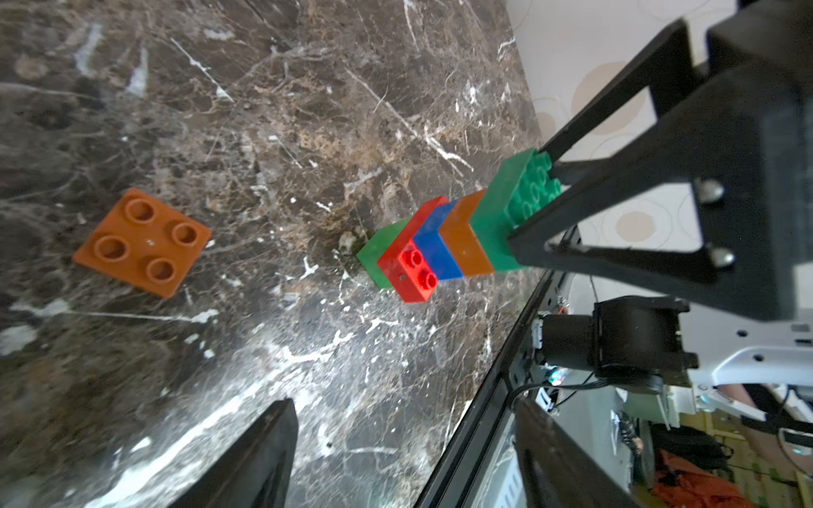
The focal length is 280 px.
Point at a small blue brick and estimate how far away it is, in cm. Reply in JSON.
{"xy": [427, 238], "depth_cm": 15.7}
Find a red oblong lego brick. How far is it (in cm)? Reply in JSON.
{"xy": [402, 263], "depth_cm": 15.9}
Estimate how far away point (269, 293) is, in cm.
16.3
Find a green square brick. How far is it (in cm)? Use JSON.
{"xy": [385, 233], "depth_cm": 20.6}
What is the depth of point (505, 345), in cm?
33.9
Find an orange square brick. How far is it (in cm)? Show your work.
Position in the image: (458, 235)
Opposite edges: (460, 199), (469, 276)
Apparent span = sqrt((469 - 460)^2 + (276 - 199)^2) = 78 px
Real span ≈ 4.1 cm
Distance from the camera = focal length * real span / apparent span = 280 * 4.1 / 78 = 14.7 cm
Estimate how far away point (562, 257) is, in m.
0.12
